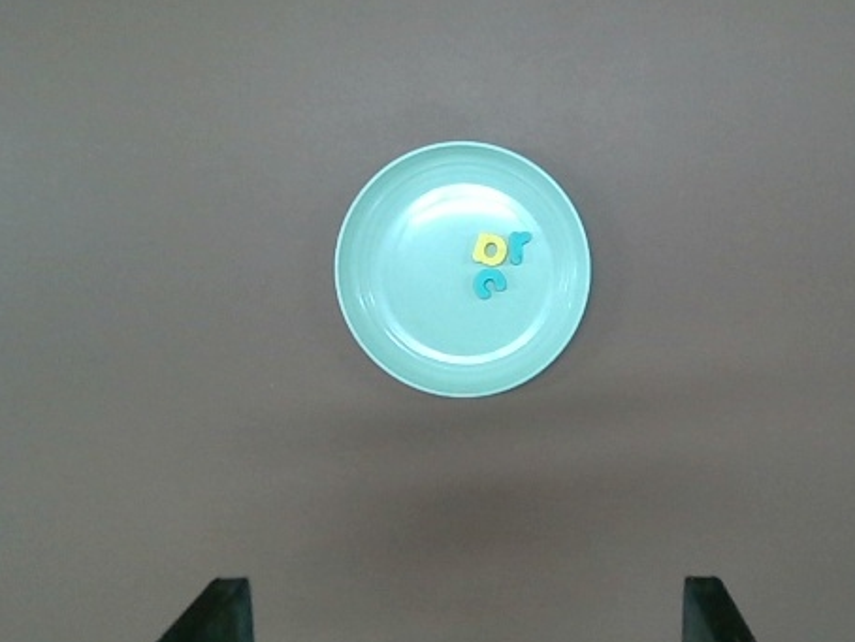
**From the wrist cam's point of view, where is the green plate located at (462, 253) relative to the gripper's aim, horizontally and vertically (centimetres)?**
left 3.3 and up 7.6

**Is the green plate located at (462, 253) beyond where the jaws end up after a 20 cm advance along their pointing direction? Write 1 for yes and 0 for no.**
1

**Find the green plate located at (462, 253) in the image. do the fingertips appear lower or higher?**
lower

